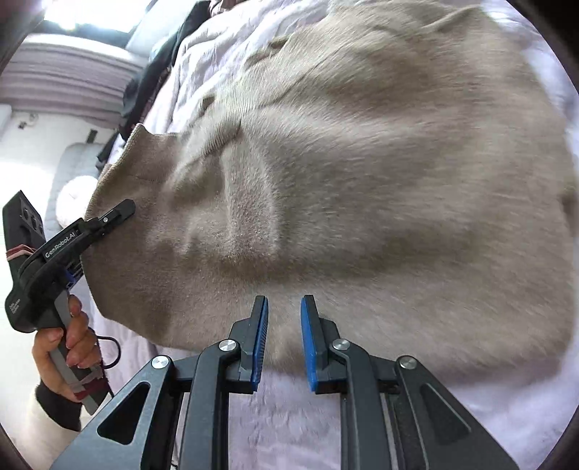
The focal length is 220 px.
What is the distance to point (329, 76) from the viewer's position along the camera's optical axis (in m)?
0.118

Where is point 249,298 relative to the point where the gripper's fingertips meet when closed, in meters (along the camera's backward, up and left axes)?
(-0.034, -0.002, 0.027)

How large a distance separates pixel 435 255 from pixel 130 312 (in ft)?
0.849

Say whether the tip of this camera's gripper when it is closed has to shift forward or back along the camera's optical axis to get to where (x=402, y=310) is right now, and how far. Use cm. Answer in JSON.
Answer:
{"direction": "back", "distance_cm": 3.0}

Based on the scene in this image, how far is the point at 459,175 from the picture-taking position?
0.079 m

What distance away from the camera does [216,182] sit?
197 millimetres

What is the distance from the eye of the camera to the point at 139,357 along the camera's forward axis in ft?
1.122

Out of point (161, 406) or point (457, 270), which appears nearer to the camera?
point (161, 406)

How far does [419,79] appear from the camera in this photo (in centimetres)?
8.5

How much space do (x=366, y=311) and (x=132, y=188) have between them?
0.265 m

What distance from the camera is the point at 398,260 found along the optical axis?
104 mm

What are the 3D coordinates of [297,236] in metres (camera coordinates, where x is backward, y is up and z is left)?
(-0.143, 0.007, -0.009)

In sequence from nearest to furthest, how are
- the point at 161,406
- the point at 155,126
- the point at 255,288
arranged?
1. the point at 161,406
2. the point at 255,288
3. the point at 155,126

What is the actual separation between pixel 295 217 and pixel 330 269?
1.58 inches

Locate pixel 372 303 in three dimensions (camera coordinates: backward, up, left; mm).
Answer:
(-112, -31, -48)

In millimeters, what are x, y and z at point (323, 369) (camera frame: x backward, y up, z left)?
(-71, -44, -14)

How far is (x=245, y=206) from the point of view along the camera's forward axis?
0.170 meters

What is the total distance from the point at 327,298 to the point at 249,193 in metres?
0.098

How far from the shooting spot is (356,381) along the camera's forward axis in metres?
0.060

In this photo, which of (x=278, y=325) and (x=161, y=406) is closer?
(x=161, y=406)

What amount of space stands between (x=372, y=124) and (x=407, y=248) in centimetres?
7.3

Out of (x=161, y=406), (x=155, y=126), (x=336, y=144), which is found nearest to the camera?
(x=161, y=406)

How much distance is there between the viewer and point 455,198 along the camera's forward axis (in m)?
0.082

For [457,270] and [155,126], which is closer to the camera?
[457,270]

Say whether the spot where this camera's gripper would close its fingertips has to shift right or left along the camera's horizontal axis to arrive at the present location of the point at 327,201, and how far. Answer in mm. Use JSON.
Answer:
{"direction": "right", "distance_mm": 25}

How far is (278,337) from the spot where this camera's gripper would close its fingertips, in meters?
0.028

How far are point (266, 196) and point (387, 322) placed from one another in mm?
114
